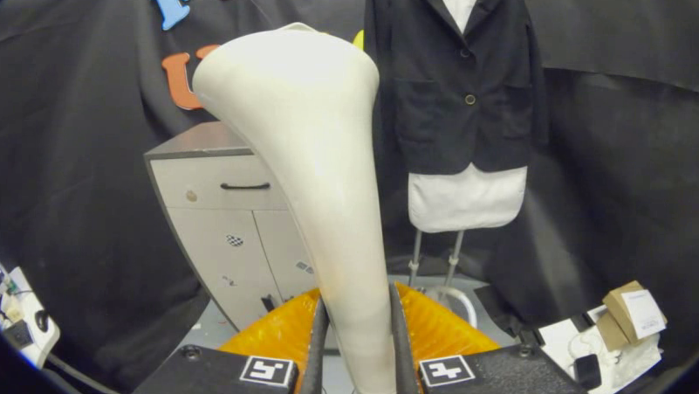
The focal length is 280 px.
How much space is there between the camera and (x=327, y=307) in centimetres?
12.4

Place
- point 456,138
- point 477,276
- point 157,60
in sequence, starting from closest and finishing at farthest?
point 456,138 → point 157,60 → point 477,276

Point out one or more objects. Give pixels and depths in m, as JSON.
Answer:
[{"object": "thin metal stand", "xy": [454, 261], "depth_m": 0.952}, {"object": "pale dress form", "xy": [466, 197], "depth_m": 0.652}]

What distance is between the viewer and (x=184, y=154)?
527 mm

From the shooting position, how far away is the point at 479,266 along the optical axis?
55.07 inches

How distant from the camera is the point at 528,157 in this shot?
616 mm

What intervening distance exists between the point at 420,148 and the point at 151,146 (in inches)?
46.22

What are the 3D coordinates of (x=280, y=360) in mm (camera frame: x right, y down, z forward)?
(-23, 61, 74)

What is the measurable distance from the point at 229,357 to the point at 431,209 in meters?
0.648

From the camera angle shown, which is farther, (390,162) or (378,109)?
(390,162)

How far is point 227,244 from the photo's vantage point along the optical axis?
66.5cm

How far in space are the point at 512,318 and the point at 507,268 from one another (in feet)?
0.994

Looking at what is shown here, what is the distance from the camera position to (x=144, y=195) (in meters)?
1.020

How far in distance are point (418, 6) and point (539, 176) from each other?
0.917 meters

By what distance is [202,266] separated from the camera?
71.7 cm

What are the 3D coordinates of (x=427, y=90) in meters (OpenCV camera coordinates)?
(0.170, -0.266, 0.559)

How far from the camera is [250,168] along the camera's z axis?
54.8 cm

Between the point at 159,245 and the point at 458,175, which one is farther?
the point at 159,245
